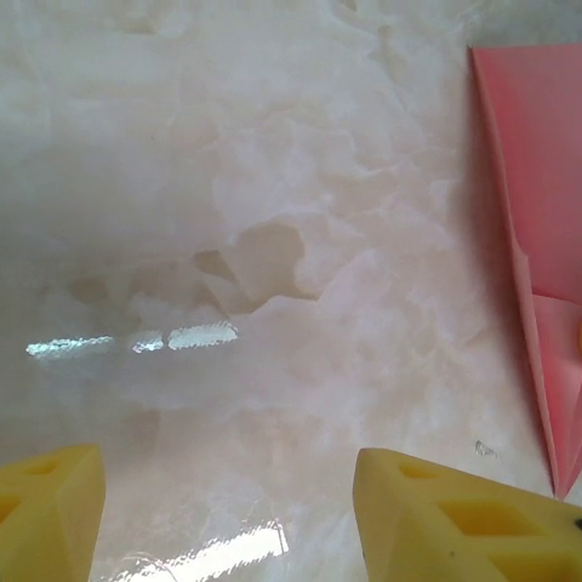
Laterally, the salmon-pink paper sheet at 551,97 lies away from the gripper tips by 0.131 m to the right.
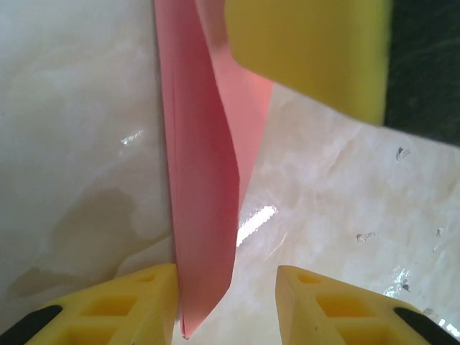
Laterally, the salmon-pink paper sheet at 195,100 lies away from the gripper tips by 0.011 m to the left.
